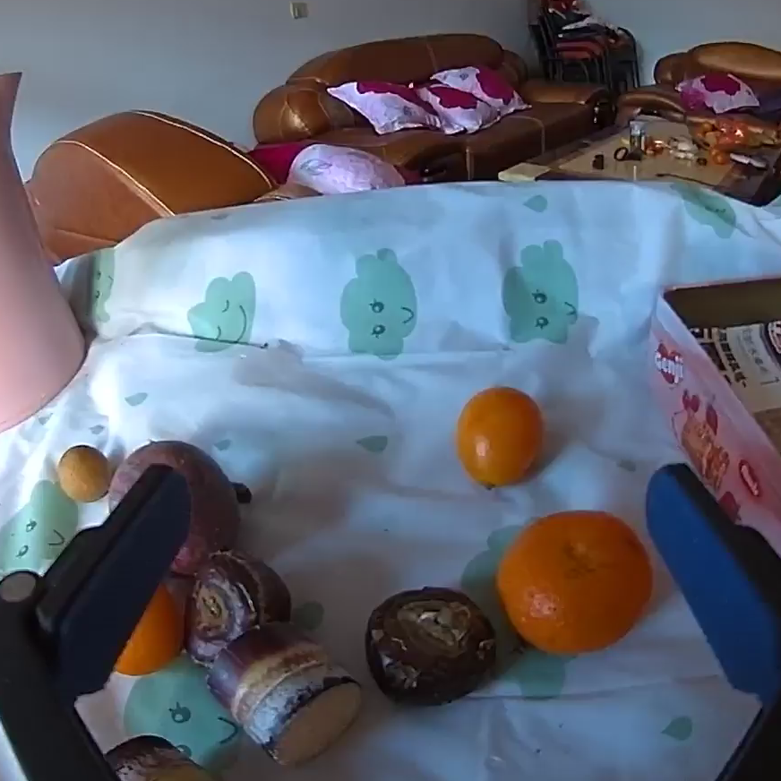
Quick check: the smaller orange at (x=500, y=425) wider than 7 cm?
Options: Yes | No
No
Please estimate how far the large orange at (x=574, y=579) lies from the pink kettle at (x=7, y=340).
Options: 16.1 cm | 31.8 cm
31.8 cm
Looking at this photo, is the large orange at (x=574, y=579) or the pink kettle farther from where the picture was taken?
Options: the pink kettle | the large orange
the pink kettle
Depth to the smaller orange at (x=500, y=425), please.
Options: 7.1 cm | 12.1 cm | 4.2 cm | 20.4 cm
20.4 cm
